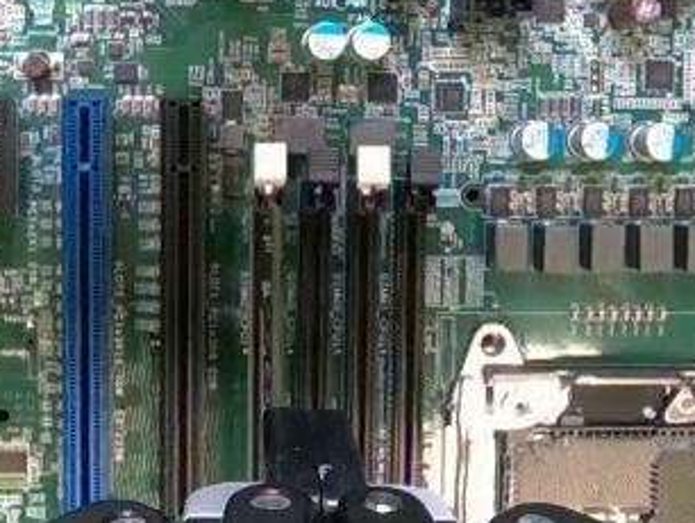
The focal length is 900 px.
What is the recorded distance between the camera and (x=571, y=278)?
205 mm

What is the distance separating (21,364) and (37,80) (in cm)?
6.2

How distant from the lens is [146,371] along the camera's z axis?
0.196 metres

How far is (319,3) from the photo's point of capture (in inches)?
7.51

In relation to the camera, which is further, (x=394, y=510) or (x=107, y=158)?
(x=107, y=158)

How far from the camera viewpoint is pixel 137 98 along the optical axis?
0.188m

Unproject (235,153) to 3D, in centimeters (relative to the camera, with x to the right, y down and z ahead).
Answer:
(-2.4, -2.3, 19.2)

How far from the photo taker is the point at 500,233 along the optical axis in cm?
19.7

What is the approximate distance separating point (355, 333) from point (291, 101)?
0.052 meters

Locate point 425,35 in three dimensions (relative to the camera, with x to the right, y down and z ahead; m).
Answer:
(0.017, -0.049, 0.195)

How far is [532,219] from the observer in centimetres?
20.2

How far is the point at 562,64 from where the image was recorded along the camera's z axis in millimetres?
199

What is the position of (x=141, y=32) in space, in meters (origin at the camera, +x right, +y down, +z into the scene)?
(-0.044, -0.049, 0.187)

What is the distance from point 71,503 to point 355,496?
9.3 centimetres

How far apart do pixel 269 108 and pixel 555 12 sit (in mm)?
66

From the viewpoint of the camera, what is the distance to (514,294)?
0.204m

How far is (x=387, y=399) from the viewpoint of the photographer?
0.201m

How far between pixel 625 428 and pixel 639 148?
0.061 m

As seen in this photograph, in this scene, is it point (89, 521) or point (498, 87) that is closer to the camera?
point (89, 521)
